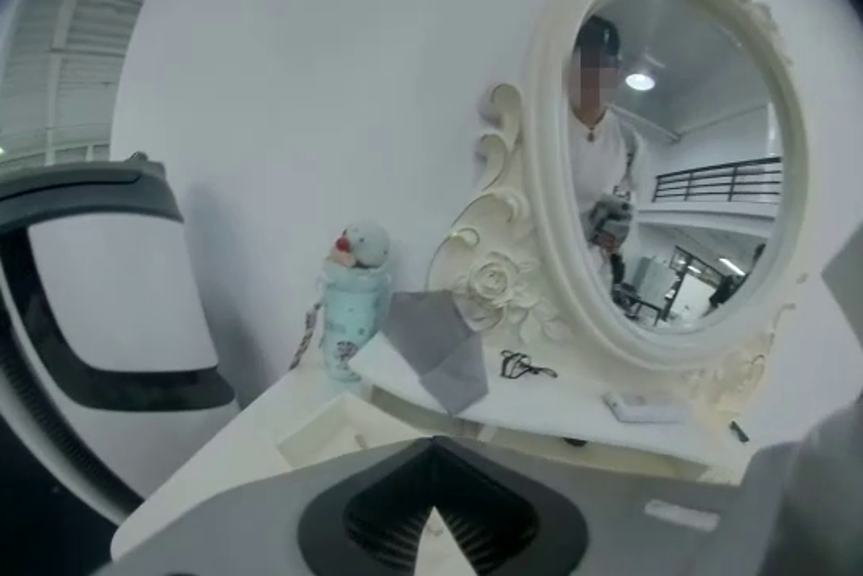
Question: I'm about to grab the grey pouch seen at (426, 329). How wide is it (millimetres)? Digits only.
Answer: 82

